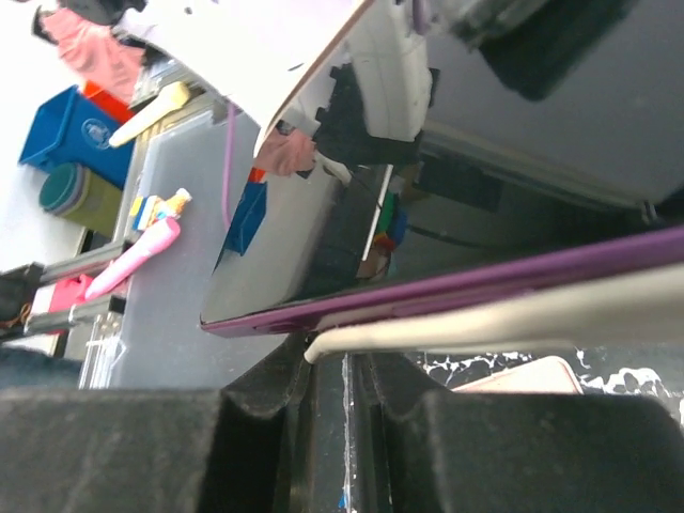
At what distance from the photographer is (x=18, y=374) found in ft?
2.885

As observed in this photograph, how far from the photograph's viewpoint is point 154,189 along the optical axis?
832 millimetres

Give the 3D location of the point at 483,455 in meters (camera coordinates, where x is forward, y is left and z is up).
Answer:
(0.031, -0.011, -0.015)

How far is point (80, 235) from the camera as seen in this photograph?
224.2 centimetres

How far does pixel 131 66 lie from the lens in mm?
1171

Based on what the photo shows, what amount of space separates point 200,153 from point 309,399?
80.0 centimetres

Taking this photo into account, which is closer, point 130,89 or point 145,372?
point 145,372

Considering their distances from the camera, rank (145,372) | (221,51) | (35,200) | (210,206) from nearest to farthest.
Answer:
(221,51)
(145,372)
(210,206)
(35,200)

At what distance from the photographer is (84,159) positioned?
2013 mm

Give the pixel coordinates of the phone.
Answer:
(449, 294)

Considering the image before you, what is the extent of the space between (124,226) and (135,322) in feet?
0.697

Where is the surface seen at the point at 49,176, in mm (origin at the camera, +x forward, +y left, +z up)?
(2071, 1465, 420)

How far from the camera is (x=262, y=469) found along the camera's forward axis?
0.055 m

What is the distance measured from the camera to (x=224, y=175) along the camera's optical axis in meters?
0.741

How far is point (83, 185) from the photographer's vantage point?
1.968 m

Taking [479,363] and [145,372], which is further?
[145,372]

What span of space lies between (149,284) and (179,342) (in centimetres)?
15.0

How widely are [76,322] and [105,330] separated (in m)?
0.080
